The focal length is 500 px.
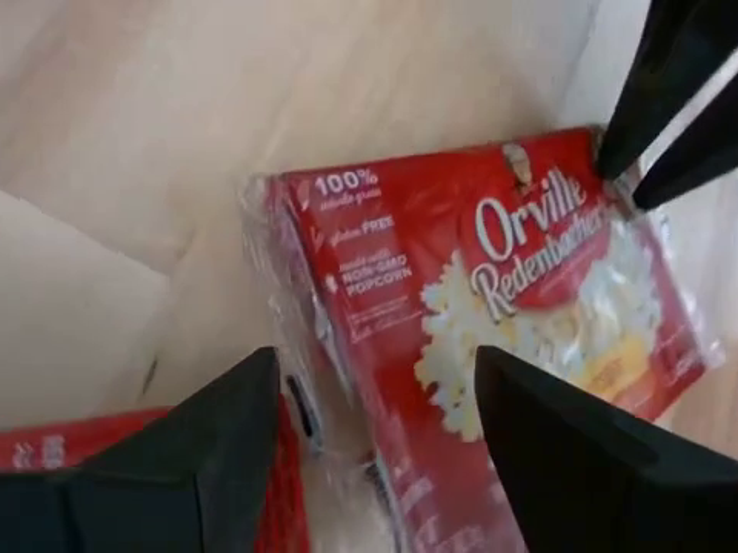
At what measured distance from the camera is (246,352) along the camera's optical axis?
0.113 meters

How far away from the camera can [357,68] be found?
13.5cm

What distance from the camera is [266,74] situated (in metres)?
0.119

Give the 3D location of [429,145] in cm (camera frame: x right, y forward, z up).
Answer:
(1.8, 14.8, 3.9)

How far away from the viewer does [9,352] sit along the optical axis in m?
0.087

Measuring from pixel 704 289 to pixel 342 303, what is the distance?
212 mm

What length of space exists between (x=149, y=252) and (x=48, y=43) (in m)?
0.045

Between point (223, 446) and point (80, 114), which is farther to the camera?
point (80, 114)

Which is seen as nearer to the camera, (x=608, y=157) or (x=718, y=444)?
(x=608, y=157)

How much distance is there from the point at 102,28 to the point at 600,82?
0.588 ft

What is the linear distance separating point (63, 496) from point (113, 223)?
3.04 inches

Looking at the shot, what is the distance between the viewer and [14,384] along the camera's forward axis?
0.286 feet

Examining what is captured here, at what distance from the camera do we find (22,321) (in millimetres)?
88

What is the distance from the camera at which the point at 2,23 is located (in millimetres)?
89

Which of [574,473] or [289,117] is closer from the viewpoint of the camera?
[574,473]

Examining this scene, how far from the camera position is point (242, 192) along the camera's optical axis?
114mm

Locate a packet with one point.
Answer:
(509, 321)

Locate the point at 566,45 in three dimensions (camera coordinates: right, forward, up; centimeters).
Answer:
(7.3, 18.9, 8.6)
